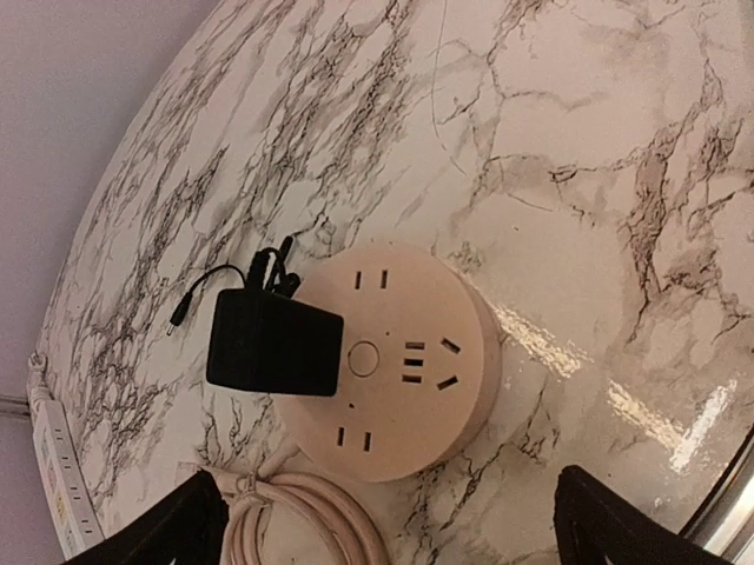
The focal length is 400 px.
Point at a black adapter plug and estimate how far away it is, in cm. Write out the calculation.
Position in the image: (273, 344)
Edge pixels: (269, 392), (281, 295)
Size in the image = sqrt((281 - 269)**2 + (392 - 295)**2) = 98 px
Actual size ~ 3.3 cm
Depth = focal length * actual size / size in the image = 400 * 3.3 / 98 = 13.5 cm
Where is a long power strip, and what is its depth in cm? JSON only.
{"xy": [77, 526], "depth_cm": 26.8}
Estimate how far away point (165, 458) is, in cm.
25.1
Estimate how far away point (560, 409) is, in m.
0.144
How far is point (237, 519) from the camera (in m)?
0.193
